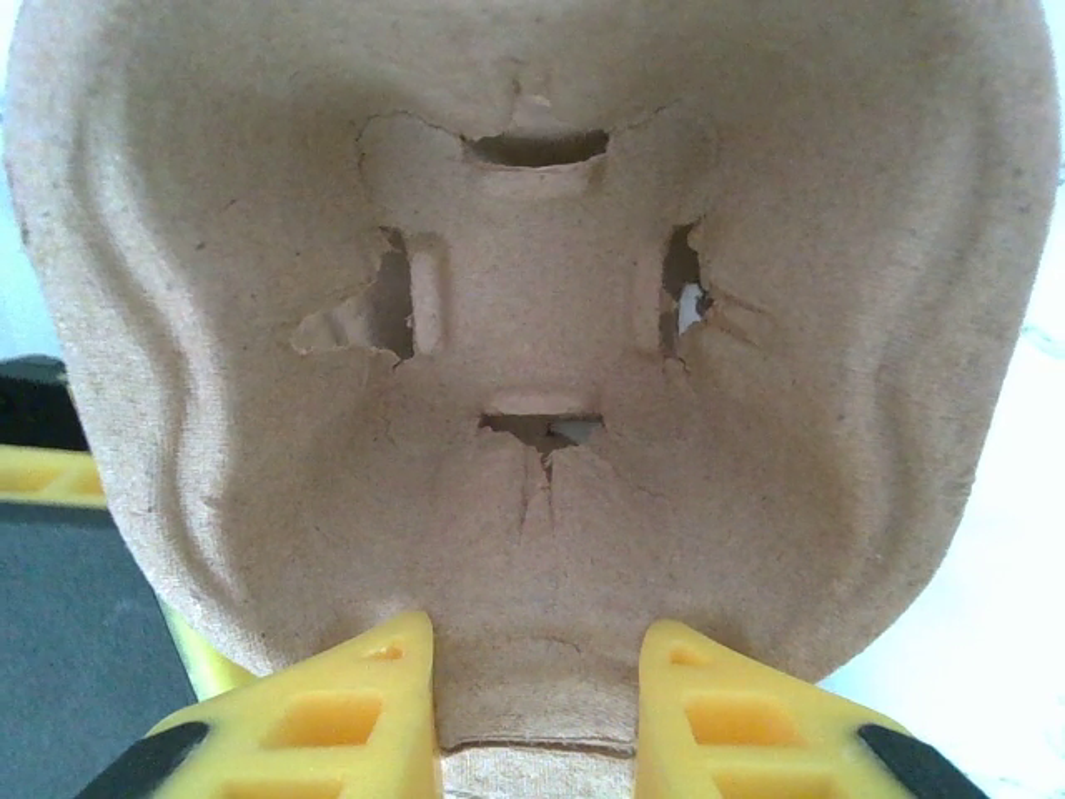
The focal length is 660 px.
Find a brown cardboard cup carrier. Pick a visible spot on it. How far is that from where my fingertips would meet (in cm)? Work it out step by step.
Where the fingertips would meet: pixel (536, 657), depth ≈ 9.3 cm
Brown cardboard cup carrier: pixel (371, 253), depth ≈ 10.4 cm
Ahead = object depth − fingertip depth = 10.4 − 9.3 = 1.1 cm
Right of the fingertips ≈ -2.6 cm
Down from the fingertips ≈ -6.0 cm
Distance = √(ahead² + right² + down²) = √(1.1² + (-2.6)² + (-6.0)²) = 6.6 cm
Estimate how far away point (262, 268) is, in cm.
8.5
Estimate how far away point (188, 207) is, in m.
0.076
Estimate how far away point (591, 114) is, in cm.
9.0
